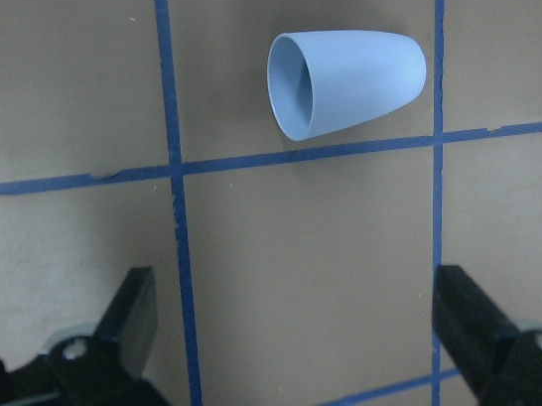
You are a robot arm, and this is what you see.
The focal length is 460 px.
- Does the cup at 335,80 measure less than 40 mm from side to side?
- nope
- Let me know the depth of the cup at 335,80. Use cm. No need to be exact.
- 32 cm
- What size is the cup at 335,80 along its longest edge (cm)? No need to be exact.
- 12 cm
